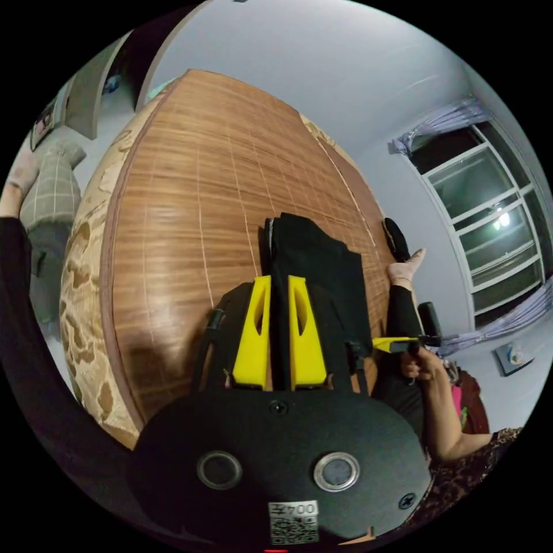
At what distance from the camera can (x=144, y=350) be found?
0.147 m

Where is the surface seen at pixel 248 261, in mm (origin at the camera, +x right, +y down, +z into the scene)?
(-56, -36, 287)

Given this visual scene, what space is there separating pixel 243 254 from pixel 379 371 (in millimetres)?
638

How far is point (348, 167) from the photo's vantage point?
1223 mm

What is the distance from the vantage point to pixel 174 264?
0.202 meters

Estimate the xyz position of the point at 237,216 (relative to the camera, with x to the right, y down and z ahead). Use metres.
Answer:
(-0.084, -0.128, 0.299)

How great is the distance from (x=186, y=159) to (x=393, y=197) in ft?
10.311

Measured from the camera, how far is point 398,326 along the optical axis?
0.603m

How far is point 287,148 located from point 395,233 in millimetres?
1181

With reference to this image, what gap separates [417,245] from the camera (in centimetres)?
200.1

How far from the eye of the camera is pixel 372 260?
0.727 metres

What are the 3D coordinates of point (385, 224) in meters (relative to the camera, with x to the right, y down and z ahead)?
(0.962, -0.514, 1.246)

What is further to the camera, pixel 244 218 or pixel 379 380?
pixel 379 380

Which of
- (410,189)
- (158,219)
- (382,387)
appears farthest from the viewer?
(410,189)

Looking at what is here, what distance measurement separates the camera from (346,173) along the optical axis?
3.497ft

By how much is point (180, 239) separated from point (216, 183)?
0.158m

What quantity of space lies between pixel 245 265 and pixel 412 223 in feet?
9.736

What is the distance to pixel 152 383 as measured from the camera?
0.138 metres

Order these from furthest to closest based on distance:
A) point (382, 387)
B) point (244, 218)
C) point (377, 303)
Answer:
point (377, 303)
point (382, 387)
point (244, 218)

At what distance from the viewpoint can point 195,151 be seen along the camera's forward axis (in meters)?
0.272

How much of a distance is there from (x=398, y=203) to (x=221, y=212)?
3.079 meters

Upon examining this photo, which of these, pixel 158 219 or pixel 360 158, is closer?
pixel 158 219

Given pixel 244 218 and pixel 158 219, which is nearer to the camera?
pixel 158 219
